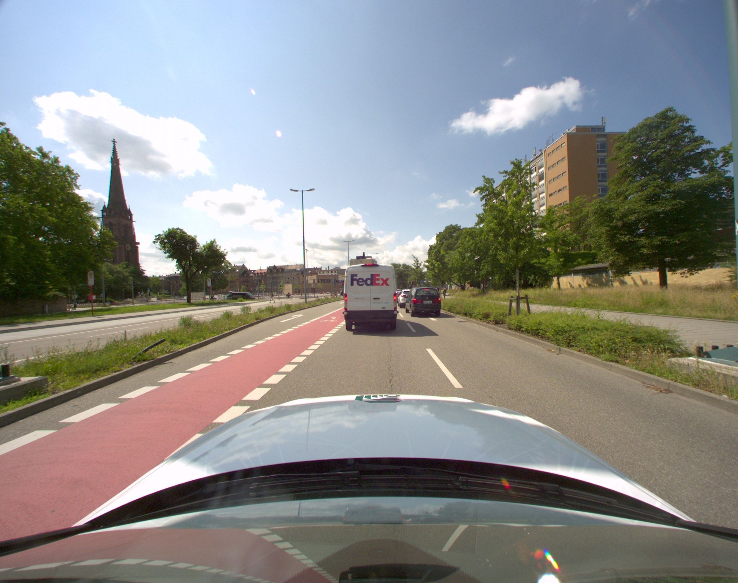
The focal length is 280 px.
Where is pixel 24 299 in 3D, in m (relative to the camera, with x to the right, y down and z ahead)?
(-42.10, 1.11, 33.19)

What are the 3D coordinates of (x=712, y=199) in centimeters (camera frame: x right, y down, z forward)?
(1906, -501, 1557)

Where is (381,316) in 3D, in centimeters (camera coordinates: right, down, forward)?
(28, 93, 991)

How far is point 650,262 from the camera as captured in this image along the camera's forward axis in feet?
52.9

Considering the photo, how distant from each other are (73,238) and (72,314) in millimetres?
11076

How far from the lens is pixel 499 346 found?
730 cm

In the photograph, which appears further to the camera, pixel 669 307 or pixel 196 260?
pixel 196 260

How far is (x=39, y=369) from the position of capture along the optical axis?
4.93 metres

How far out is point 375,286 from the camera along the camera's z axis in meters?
10.0

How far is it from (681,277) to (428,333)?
1112 inches

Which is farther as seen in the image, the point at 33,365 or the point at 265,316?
the point at 265,316

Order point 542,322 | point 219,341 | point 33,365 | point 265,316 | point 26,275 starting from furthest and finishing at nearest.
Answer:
1. point 26,275
2. point 265,316
3. point 219,341
4. point 542,322
5. point 33,365

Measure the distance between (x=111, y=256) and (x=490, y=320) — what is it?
177 feet

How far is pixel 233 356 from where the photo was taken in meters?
6.59

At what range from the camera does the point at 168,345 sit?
24.5ft

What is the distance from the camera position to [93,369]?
5.01 metres

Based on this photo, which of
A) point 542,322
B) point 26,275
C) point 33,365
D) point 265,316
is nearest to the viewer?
point 33,365

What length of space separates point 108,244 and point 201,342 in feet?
160

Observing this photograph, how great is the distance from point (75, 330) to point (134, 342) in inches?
575

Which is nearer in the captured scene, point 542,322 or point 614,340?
point 614,340

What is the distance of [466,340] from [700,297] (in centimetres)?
1144

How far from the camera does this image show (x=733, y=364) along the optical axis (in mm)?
3840

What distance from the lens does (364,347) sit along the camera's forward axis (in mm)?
7553
